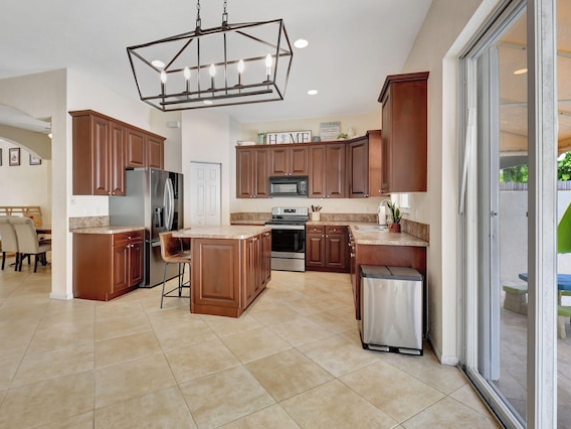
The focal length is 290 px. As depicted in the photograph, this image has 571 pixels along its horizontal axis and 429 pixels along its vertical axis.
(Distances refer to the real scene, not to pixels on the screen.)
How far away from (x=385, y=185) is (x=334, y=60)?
176 cm

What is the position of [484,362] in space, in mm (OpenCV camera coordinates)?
(1367, 1017, 2051)

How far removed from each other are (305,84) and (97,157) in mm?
3133

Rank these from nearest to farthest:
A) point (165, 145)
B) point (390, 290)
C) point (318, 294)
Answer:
point (390, 290)
point (318, 294)
point (165, 145)

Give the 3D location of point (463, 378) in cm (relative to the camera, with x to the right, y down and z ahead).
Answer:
(126, 116, 210)

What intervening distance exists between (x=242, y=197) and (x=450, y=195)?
4.30 m

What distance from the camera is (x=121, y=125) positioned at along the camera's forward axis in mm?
4219

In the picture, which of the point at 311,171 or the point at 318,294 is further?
the point at 311,171

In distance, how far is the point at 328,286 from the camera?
172 inches

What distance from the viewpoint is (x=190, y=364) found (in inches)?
86.5

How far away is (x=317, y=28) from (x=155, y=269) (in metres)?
3.86

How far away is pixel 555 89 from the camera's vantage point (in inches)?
52.1

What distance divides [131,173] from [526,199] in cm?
454

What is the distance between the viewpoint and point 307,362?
7.44ft

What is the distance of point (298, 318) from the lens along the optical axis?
3142mm

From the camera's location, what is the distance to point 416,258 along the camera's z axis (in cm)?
278

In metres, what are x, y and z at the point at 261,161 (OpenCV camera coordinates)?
(-0.49, -1.08, 5.85)

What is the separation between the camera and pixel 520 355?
5.65ft

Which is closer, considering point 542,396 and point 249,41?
point 542,396

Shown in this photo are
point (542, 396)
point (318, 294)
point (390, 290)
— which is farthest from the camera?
point (318, 294)

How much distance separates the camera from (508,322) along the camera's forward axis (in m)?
1.83

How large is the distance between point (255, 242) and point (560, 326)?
2704 mm

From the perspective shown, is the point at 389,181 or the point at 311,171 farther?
the point at 311,171
